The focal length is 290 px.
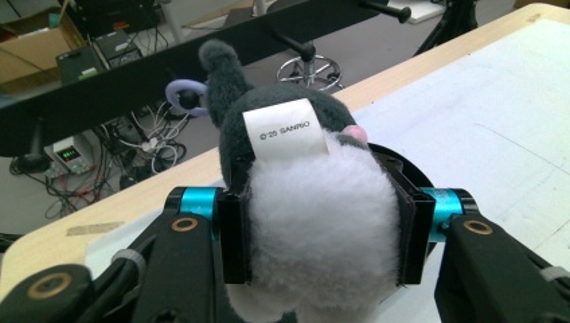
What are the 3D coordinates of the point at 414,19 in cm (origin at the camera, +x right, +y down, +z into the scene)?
(84.1, -91.8, 188.1)

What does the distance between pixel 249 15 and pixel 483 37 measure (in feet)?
6.277

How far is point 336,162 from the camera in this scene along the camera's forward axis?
79 mm

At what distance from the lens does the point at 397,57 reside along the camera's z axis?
1.664m

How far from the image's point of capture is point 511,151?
1.078 ft

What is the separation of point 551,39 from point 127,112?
0.626m

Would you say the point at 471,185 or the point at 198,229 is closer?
the point at 198,229

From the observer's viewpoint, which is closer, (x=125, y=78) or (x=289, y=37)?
(x=125, y=78)

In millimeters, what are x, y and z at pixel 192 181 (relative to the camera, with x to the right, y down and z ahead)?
(-118, 25, 373)

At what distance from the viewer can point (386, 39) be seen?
1812mm

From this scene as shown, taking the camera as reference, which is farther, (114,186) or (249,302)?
(114,186)

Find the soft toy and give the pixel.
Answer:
(316, 202)

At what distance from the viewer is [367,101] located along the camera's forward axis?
436 mm

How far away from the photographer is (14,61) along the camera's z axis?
5.655 feet

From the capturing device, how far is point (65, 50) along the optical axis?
5.879ft

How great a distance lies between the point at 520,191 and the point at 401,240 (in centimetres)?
30.2

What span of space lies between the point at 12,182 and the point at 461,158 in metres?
1.781

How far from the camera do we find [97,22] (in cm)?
211.4
